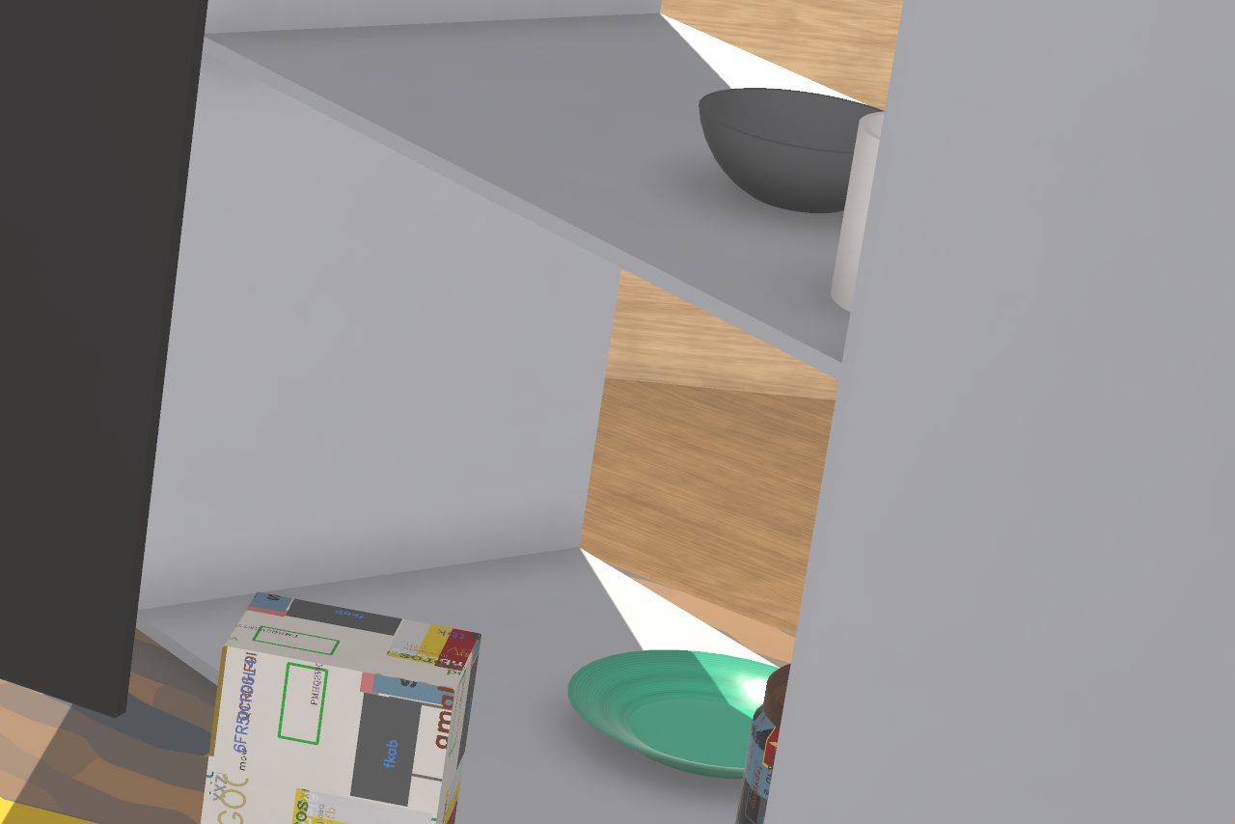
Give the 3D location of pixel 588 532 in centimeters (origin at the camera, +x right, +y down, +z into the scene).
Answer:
(-3.3, 13.3, 472.3)

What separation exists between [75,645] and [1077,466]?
0.45 metres

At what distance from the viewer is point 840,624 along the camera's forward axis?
5.972ft

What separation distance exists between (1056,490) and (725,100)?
0.27 metres

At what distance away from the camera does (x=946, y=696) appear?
1879 millimetres

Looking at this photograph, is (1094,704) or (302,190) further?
(302,190)

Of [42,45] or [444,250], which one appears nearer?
[42,45]

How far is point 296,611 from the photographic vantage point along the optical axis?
182.8 centimetres

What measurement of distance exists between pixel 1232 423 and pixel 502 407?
536 millimetres

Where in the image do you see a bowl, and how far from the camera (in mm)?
(784, 144), 1948 mm

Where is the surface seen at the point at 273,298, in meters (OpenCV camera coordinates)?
(-0.179, -0.059, 2.223)

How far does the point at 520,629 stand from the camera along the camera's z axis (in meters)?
2.29

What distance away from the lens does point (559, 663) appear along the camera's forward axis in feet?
7.39

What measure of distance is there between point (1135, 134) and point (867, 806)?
1.035 ft

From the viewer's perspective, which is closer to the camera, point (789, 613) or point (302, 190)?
point (302, 190)

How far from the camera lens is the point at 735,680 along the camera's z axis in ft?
7.33

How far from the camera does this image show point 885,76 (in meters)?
5.15

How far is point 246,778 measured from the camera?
1.80 meters
